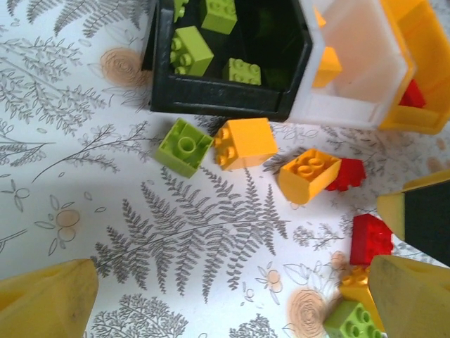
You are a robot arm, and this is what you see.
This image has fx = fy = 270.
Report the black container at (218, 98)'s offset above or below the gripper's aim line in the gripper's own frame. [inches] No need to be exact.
1 in up.
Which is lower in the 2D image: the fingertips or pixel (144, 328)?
Pixel (144, 328).
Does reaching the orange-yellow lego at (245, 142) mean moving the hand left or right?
Right.
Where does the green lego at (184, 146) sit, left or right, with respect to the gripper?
Left.
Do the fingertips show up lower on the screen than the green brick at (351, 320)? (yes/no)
No.
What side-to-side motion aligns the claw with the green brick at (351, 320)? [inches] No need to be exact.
4 in to the right.
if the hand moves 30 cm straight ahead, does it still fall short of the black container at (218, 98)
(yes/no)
No.
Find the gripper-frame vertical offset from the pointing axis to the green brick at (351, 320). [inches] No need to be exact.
5 in down.
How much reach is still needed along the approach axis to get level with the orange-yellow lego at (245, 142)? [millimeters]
131 mm.
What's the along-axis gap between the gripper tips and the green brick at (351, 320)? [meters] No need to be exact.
0.07 m.
